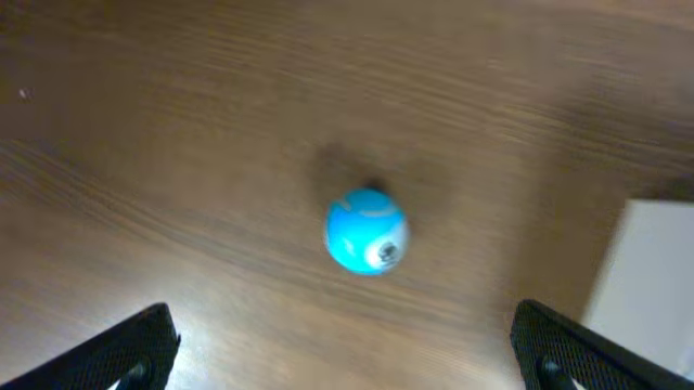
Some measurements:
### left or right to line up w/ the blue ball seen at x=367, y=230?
Right, that's it.

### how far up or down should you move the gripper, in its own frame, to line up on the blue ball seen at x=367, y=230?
It's 0.052 meters down.

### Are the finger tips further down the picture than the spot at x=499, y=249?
Yes.

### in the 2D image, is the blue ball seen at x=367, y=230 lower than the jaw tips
No.

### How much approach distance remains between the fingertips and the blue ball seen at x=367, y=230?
0.130 meters along the approach axis.

